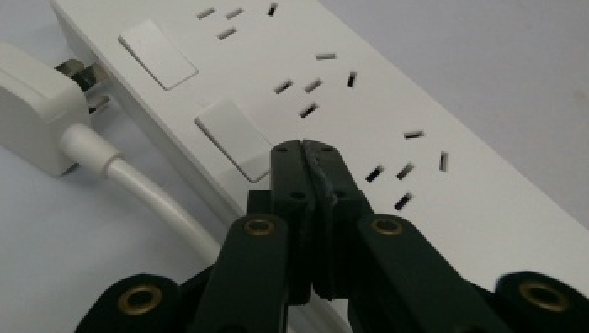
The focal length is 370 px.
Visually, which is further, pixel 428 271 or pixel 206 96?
pixel 206 96

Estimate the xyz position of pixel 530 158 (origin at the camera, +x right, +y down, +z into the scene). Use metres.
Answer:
(0.105, -0.003, 0.167)

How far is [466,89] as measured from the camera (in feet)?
0.584

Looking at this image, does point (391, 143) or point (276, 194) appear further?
point (391, 143)

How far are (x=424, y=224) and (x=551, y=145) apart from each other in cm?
10.0

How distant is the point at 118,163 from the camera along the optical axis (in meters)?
0.111

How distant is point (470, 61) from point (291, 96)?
0.111 metres

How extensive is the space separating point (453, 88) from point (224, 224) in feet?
0.411

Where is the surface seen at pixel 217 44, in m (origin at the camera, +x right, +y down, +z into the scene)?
(-0.028, -0.044, 0.132)

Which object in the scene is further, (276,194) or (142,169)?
(142,169)

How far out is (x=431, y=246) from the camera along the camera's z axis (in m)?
0.069

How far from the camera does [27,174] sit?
0.406ft

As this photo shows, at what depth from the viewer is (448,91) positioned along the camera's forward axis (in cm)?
17.5

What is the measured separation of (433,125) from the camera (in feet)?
0.434

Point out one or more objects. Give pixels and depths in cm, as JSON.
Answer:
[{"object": "rocker switch", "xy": [234, 137], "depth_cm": 11.6}, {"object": "white power strip", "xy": [424, 110], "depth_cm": 13.5}]

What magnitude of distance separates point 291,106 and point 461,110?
9.0 centimetres

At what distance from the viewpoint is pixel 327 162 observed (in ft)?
0.300

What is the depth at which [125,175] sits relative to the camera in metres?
0.110
